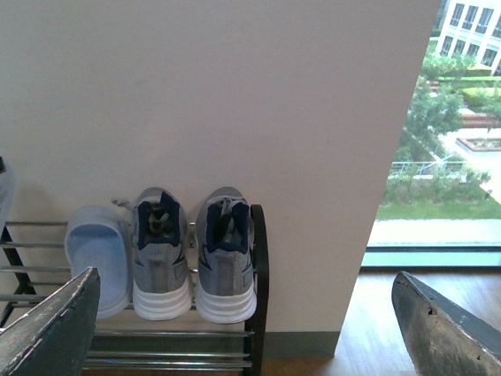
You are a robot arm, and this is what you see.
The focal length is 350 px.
What's the actual width across the grey knit sneaker @ (161, 276)? The grey knit sneaker @ (161, 276) is roughly 2.8 in across.
Give an estimate of the overall length of the grey knit sneaker @ (161, 276). Physically, the grey knit sneaker @ (161, 276) is about 7.7 in in length.
What distance is the grey knit sneaker @ (161, 276) from the camera at? The distance between the lens and the grey knit sneaker @ (161, 276) is 19.9 in.
